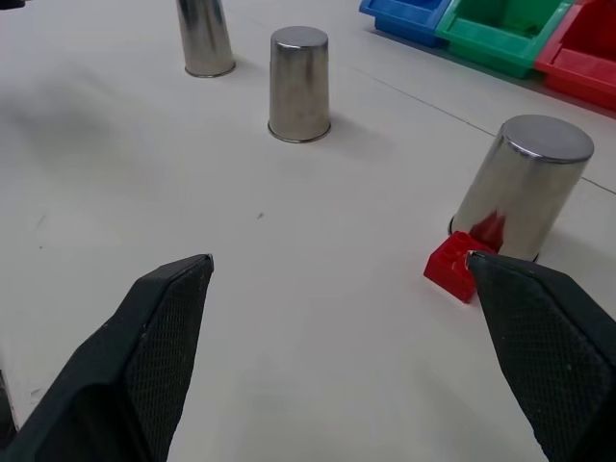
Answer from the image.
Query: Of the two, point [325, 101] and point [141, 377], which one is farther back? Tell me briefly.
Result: Between point [325, 101] and point [141, 377], the greater distance from the camera belongs to point [325, 101].
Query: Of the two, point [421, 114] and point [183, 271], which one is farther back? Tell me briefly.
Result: Between point [421, 114] and point [183, 271], the greater distance from the camera belongs to point [421, 114].
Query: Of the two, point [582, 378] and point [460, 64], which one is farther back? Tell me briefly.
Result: Between point [582, 378] and point [460, 64], the greater distance from the camera belongs to point [460, 64].
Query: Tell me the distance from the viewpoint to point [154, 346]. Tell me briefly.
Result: The distance from the camera to point [154, 346] is 6.6 centimetres.
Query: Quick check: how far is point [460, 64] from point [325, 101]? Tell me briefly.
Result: The distance separating point [460, 64] and point [325, 101] is roughly 22.6 centimetres.
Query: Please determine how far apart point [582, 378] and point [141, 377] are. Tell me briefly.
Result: Measured in 3D, the distance from point [582, 378] to point [141, 377] is 7.3 centimetres.
